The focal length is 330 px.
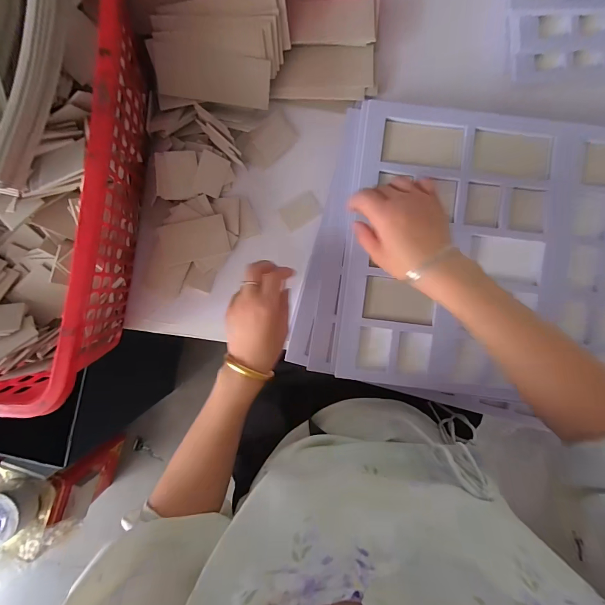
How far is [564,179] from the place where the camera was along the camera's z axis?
407 millimetres

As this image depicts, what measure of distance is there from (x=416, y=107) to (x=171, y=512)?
0.54 metres

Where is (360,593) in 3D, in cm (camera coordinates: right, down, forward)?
(3.4, 16.9, 19.2)

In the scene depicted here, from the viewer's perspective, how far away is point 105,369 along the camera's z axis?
1004 millimetres

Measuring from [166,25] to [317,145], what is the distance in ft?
0.72

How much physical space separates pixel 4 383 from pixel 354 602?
0.39 meters

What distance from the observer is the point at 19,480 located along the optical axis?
91.0cm

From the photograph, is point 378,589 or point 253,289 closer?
point 378,589

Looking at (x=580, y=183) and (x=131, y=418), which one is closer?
(x=580, y=183)

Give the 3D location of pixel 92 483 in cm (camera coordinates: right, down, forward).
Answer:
(-66.6, 57.6, 105.4)

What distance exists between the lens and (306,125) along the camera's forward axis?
458mm

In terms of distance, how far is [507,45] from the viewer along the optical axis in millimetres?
436

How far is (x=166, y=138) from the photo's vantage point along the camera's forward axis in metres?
0.44

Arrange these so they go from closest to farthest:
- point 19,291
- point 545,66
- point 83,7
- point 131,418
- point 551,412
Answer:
point 551,412
point 83,7
point 19,291
point 545,66
point 131,418

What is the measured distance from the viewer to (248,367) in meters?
0.37

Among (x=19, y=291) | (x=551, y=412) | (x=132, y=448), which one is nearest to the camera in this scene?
(x=551, y=412)

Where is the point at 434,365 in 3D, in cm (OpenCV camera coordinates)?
(16.8, 8.0, 42.2)

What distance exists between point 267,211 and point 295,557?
0.39 meters

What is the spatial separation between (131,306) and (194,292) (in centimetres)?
8.9

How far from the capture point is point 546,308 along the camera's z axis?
41.1 cm

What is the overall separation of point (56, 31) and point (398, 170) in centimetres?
37.1

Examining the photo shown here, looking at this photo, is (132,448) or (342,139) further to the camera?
(132,448)

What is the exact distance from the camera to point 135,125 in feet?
1.31
